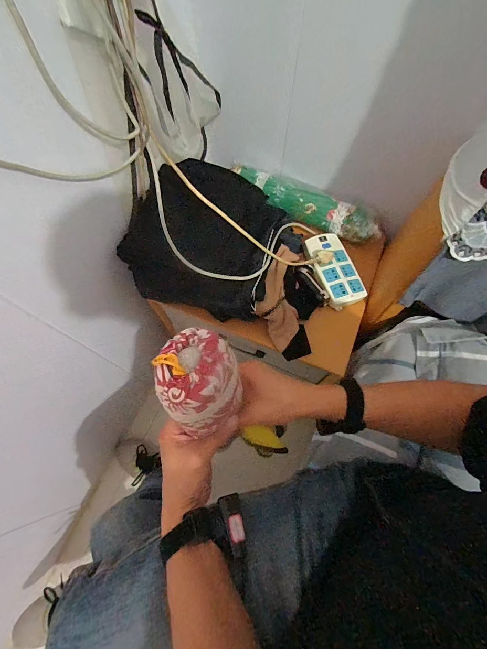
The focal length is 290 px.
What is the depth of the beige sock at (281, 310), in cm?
62.6
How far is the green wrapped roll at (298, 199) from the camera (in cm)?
71.8
